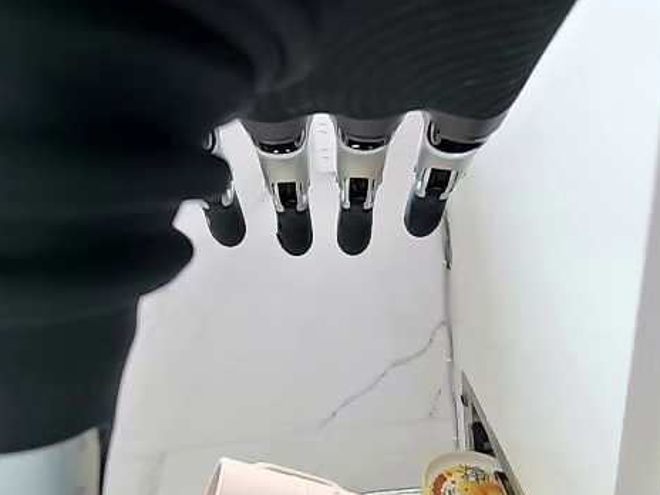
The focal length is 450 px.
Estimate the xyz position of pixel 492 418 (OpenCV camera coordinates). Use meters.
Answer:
(0.198, 0.208, 0.530)

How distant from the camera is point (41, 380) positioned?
0.201 ft

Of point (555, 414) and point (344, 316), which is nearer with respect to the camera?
point (555, 414)

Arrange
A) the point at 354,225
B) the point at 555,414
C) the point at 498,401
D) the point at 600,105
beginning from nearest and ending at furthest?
the point at 354,225 < the point at 600,105 < the point at 555,414 < the point at 498,401

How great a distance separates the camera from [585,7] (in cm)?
26.8

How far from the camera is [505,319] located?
1.503 ft

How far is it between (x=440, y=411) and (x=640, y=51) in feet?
2.837

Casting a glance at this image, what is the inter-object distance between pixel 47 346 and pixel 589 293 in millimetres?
326

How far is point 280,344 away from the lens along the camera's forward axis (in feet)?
3.043

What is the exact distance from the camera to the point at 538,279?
0.372m

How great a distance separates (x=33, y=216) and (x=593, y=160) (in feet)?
0.968

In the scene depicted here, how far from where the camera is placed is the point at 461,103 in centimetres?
9.0

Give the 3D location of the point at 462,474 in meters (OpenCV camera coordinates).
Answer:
(0.197, 0.334, 0.634)

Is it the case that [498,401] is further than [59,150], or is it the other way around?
[498,401]

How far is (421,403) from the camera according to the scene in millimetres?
971

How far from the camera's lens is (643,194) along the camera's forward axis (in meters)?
0.274

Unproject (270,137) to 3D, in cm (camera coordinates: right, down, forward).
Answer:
(-1.5, -2.8, 11.9)

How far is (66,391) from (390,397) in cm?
97.0

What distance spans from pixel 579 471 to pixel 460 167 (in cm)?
33.6

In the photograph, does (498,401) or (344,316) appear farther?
(344,316)

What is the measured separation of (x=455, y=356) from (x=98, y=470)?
0.660m

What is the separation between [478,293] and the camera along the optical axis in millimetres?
542

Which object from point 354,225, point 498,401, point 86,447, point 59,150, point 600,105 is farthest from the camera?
point 498,401
